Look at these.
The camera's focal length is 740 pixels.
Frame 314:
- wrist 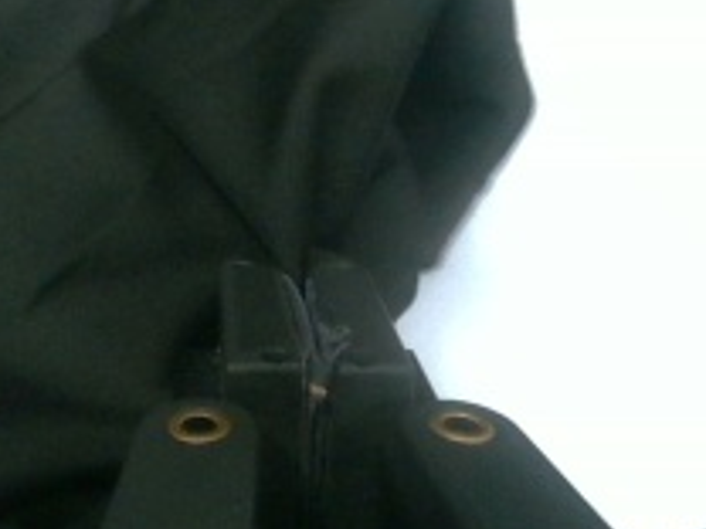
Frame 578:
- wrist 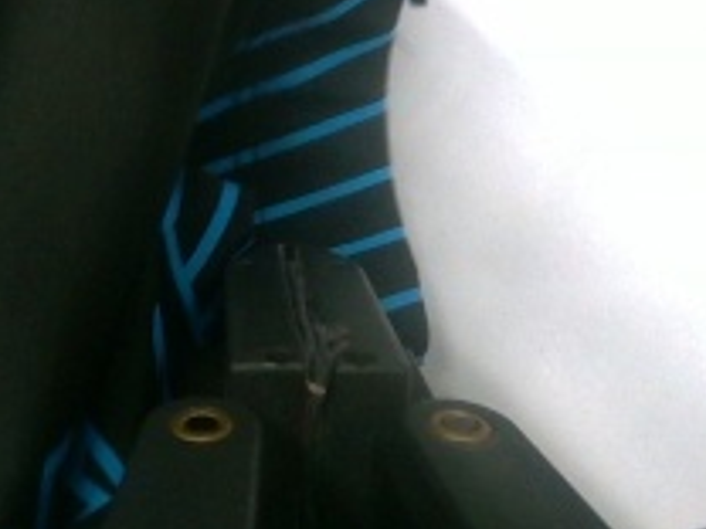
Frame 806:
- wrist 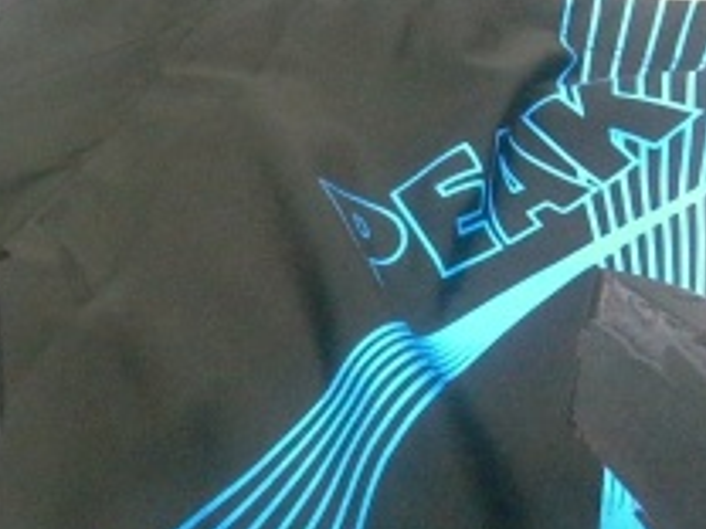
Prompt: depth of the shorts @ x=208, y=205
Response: 25.3 cm

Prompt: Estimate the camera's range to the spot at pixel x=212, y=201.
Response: 25.4 cm

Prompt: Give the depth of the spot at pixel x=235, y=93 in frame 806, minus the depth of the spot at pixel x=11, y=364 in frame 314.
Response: 16.2 cm

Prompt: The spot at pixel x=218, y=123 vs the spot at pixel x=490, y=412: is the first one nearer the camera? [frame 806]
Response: nope

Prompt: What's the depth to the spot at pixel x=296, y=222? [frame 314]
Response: 15.5 cm

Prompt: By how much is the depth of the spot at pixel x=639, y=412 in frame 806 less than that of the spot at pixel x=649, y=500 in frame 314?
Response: 9.4 cm

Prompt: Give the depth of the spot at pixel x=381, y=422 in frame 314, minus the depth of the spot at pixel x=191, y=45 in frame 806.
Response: -23.4 cm

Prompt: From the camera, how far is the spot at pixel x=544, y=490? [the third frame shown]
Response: 19.0 cm

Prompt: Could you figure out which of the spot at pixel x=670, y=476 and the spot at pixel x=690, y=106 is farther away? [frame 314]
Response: the spot at pixel x=690, y=106

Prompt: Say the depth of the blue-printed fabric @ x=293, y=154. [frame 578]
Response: 12.1 cm

